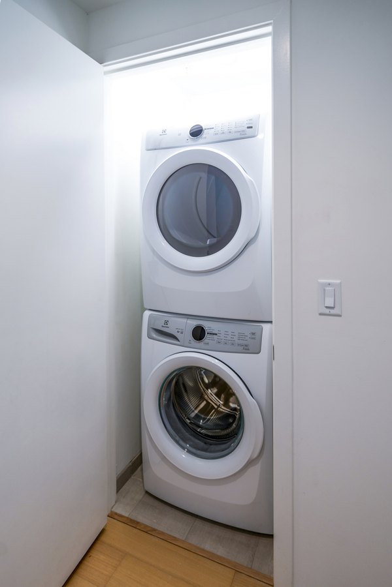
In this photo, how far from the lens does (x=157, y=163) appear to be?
4.63 feet

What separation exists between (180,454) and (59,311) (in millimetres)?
868

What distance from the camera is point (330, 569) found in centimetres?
110

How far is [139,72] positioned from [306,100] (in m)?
0.75

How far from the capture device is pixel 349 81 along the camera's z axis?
3.22ft

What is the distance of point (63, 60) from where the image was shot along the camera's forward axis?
1.07m

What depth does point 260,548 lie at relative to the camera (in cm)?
137

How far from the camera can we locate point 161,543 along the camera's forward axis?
1389mm

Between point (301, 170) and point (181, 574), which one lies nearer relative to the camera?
point (301, 170)

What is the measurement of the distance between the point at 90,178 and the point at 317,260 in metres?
0.92

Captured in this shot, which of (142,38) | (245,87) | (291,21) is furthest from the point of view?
(245,87)

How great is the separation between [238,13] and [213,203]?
25.5 inches

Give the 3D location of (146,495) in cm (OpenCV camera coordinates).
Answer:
(-26, 107, 165)

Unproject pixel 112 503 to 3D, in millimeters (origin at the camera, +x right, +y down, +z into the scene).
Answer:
(-418, 1047, 1553)

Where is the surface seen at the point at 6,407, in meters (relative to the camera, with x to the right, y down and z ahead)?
(-0.55, 0.33, 0.91)

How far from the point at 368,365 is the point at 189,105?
174cm

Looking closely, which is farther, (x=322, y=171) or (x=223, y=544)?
(x=223, y=544)

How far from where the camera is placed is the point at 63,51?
107 centimetres

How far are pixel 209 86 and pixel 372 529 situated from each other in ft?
6.97

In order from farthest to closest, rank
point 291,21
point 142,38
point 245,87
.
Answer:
point 245,87
point 142,38
point 291,21

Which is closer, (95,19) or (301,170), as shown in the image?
(301,170)

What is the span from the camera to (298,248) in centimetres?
107

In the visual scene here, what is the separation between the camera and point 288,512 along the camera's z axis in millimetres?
1128
